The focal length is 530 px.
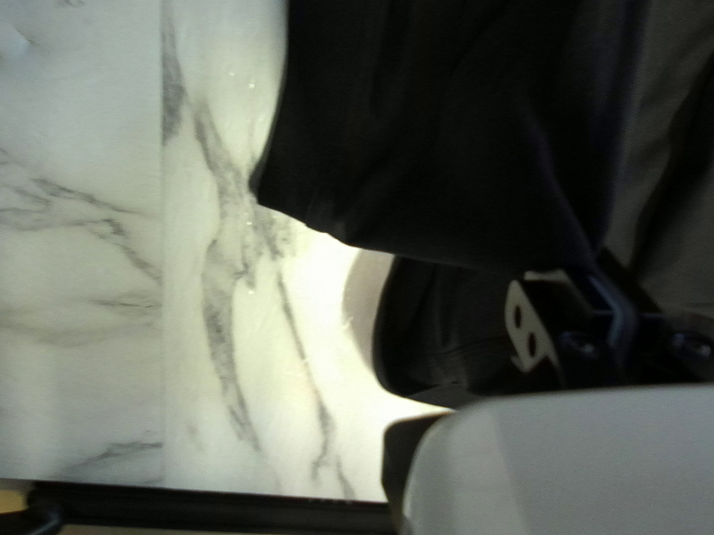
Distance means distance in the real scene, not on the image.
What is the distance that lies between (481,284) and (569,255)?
146mm

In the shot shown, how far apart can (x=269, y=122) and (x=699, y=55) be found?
8.17 inches

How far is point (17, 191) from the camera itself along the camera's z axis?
262 millimetres

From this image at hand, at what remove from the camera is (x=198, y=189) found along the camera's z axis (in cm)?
27.0

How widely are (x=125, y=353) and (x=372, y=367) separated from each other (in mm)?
145

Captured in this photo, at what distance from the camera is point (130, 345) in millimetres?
304

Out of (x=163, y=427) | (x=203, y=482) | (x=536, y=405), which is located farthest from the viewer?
(x=203, y=482)

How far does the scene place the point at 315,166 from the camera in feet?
0.833

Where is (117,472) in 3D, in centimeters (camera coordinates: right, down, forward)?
(-15.7, 13.4, 34.3)

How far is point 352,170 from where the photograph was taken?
243mm

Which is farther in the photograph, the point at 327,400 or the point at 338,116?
the point at 327,400

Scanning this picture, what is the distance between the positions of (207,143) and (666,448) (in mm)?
236

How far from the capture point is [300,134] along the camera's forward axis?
253 millimetres

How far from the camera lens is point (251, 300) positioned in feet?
0.980

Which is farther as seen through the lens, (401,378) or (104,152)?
(401,378)

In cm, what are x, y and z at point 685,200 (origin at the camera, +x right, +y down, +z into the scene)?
(16.6, -3.4, 27.6)

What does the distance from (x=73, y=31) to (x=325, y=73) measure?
0.366ft

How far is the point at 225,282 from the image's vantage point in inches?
11.51

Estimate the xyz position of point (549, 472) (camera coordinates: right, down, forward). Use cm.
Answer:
(2.4, 2.6, 6.7)

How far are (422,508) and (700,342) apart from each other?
0.080m

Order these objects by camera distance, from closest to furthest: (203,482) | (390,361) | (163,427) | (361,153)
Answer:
(361,153), (390,361), (163,427), (203,482)

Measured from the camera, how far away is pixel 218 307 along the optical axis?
299 mm
